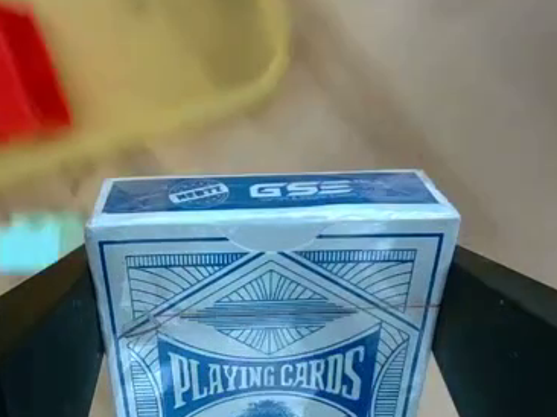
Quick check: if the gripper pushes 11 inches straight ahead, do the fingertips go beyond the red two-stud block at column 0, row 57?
Yes
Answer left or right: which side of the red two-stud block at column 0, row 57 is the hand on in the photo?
right
